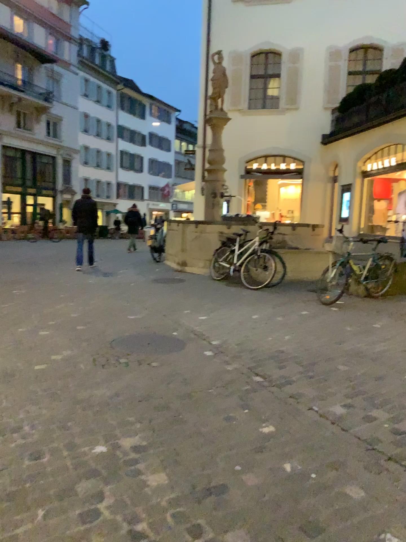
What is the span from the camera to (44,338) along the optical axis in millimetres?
4383

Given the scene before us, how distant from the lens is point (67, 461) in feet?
7.51

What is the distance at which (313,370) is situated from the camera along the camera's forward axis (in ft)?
12.6

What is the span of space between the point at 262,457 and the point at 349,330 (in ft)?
9.47

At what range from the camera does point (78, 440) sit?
250 centimetres

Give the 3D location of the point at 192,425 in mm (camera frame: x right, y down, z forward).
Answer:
(-60, 987, 2756)

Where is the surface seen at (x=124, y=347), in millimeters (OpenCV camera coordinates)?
(-742, 787, 4289)

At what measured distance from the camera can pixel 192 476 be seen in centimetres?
221

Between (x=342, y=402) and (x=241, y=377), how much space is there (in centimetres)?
82

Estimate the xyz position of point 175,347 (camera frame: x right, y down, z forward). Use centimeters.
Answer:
(-26, 80, 438)

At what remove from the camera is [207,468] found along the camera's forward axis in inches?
90.2

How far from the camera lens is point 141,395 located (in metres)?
3.16

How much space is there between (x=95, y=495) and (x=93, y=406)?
0.95 meters

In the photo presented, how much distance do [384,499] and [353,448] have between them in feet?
1.49

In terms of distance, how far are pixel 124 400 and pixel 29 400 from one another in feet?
2.06

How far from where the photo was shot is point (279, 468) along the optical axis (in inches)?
91.7

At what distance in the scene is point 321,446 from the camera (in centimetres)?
257
